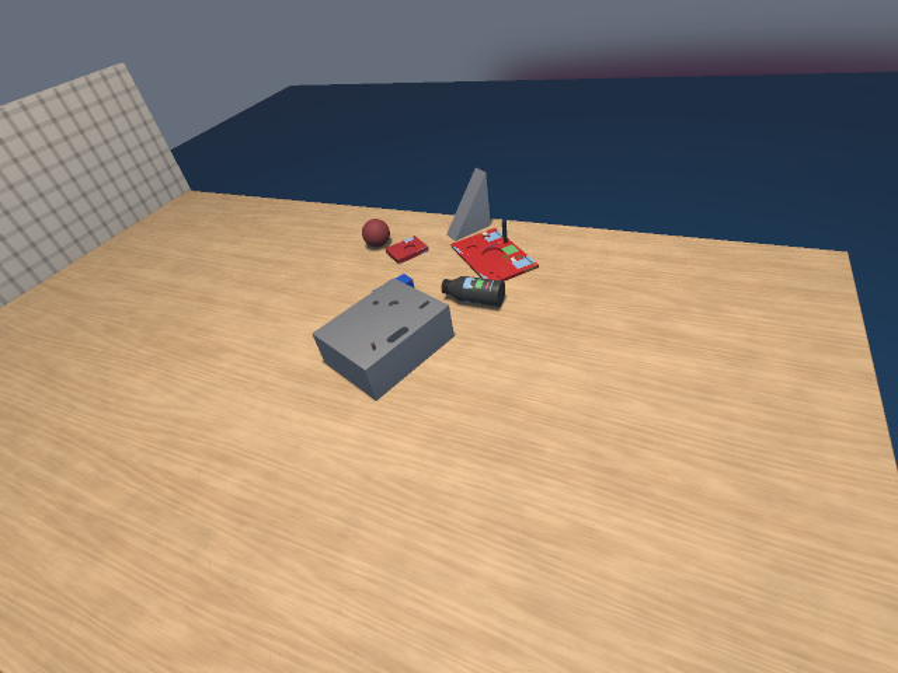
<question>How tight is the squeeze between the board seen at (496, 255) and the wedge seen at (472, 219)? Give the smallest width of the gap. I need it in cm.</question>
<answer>1.6 cm</answer>
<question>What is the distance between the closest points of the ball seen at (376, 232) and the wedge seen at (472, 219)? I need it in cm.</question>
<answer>13.5 cm</answer>
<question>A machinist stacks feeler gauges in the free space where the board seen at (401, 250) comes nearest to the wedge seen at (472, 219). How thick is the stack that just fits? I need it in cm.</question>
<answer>6.8 cm</answer>
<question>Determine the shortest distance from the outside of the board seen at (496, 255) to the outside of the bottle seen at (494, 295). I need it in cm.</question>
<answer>2.4 cm</answer>
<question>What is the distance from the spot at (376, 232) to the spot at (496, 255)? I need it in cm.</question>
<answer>28.4 cm</answer>
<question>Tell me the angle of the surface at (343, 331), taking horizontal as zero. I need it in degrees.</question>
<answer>0 deg</answer>
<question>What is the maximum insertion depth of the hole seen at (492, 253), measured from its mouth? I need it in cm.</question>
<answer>0.7 cm</answer>
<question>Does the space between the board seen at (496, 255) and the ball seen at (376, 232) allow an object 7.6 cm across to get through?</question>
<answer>Yes</answer>
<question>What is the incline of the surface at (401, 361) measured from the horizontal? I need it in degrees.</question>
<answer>90 deg</answer>
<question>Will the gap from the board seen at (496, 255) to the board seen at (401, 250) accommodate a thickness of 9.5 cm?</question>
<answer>No</answer>
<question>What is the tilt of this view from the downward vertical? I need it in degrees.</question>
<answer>48 deg</answer>
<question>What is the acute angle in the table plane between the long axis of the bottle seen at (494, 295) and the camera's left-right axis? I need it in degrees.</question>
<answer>22 deg</answer>
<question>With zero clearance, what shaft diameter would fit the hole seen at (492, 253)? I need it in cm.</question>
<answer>4.8 cm</answer>
